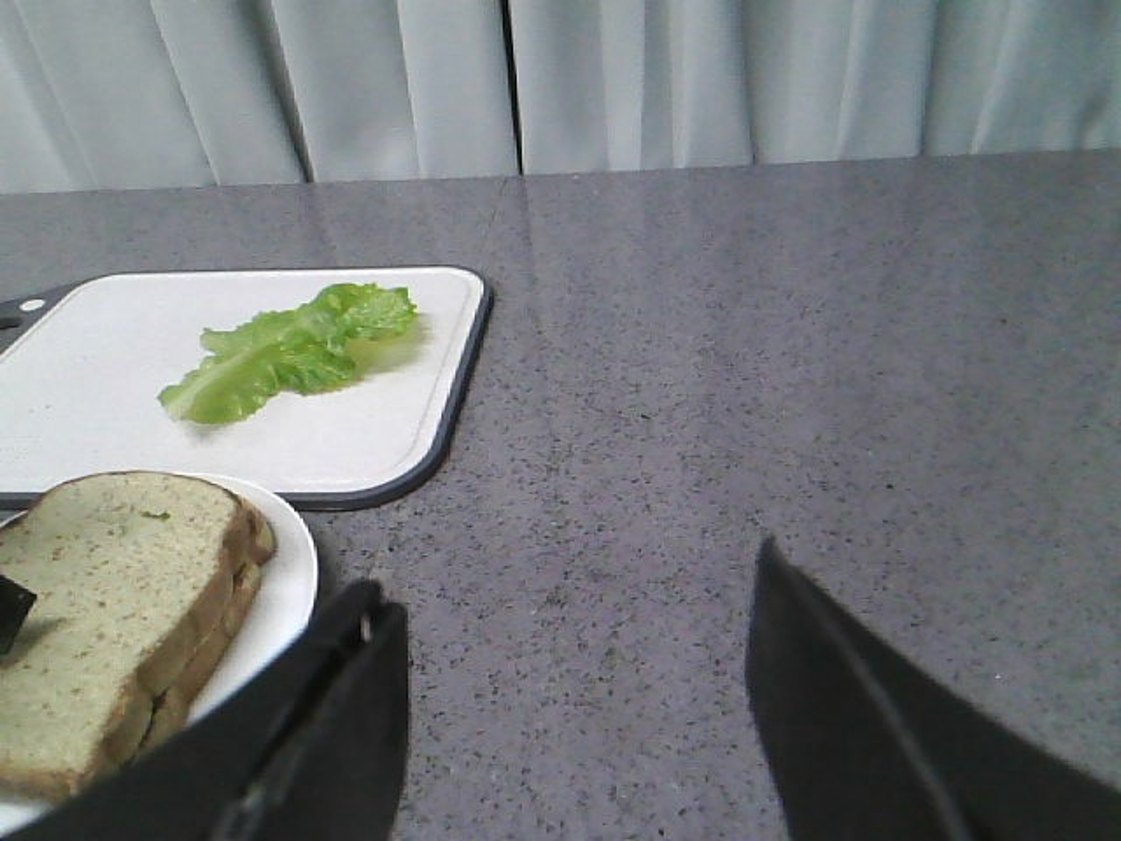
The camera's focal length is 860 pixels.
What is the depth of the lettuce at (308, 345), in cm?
47.4
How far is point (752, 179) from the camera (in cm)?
71.5
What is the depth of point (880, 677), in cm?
8.3
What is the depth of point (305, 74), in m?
0.725
